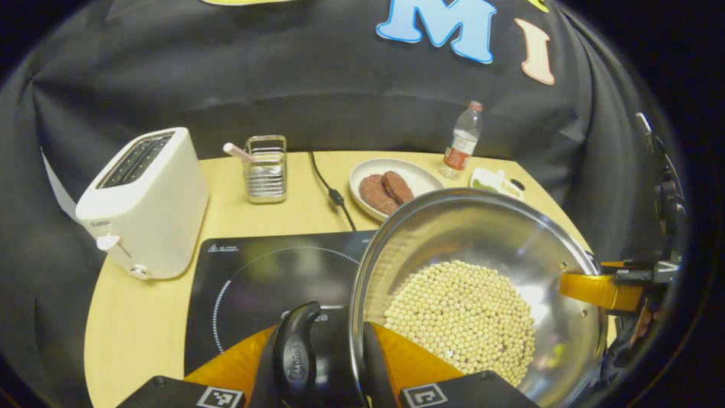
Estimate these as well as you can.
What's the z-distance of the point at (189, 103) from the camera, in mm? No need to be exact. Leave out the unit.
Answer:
390
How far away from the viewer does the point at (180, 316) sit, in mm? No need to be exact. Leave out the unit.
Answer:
237
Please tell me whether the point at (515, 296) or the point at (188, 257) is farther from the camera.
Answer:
point at (188, 257)
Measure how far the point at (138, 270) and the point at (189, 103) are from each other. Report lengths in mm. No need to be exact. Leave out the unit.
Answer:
408
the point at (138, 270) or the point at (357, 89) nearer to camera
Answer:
point at (138, 270)
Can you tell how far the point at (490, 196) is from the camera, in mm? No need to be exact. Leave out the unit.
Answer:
241
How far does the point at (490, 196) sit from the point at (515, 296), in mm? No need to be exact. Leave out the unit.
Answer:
137
